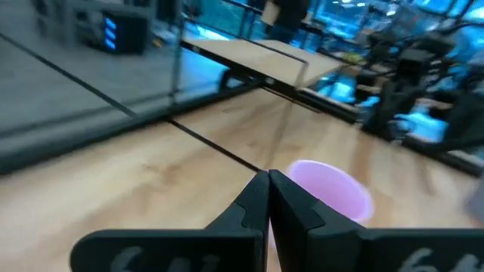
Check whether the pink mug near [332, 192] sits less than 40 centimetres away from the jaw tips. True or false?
True.
